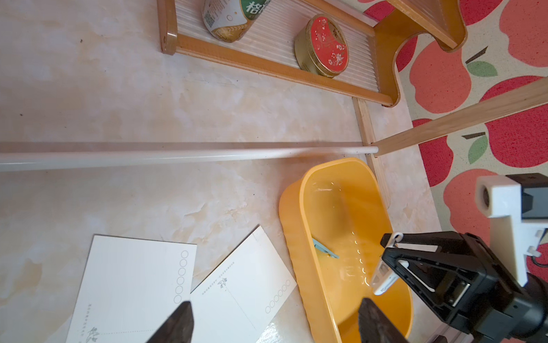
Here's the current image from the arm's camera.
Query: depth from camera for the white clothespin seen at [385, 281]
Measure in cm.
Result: About 24.4 centimetres
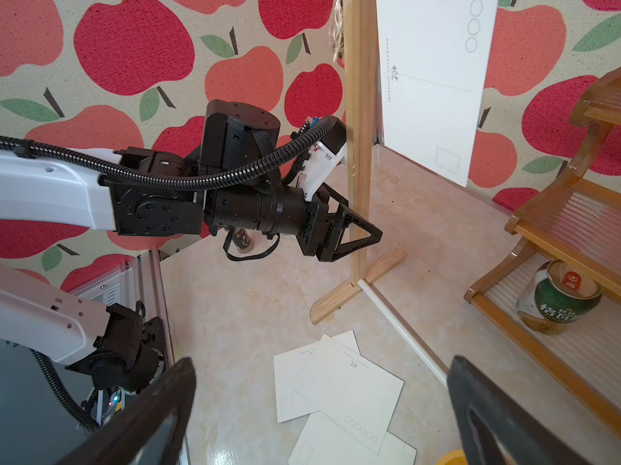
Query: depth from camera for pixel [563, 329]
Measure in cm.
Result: About 36.1 centimetres
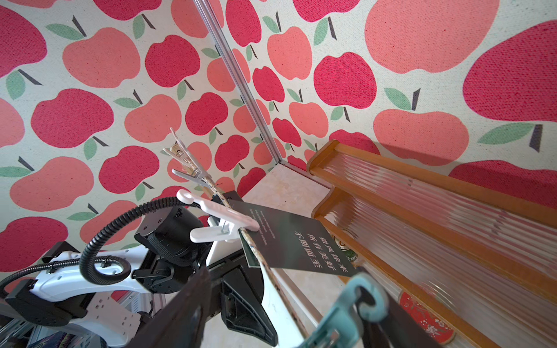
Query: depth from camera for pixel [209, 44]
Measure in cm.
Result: About 75.9 centimetres
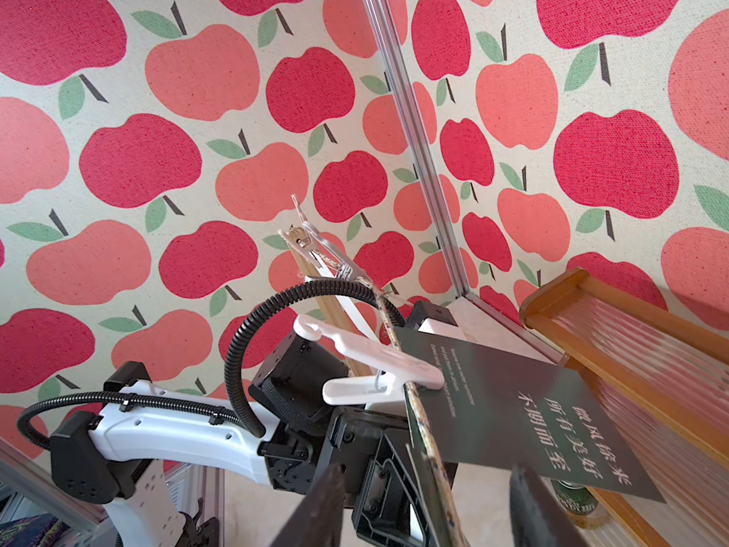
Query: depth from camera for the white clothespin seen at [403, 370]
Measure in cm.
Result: About 18.1 centimetres
